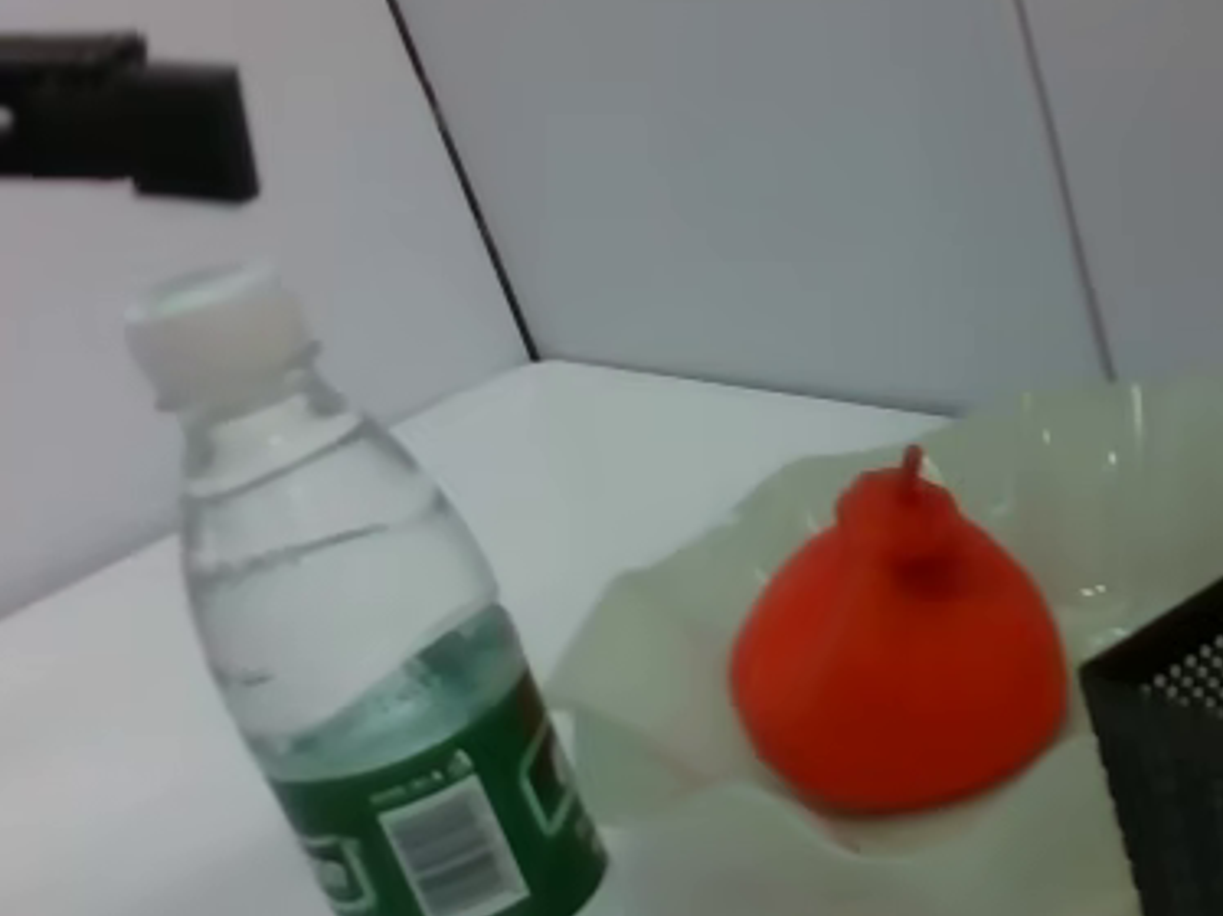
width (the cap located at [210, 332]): 1.2 inches
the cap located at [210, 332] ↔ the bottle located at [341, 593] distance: 2.2 inches
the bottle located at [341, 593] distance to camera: 15.6 inches
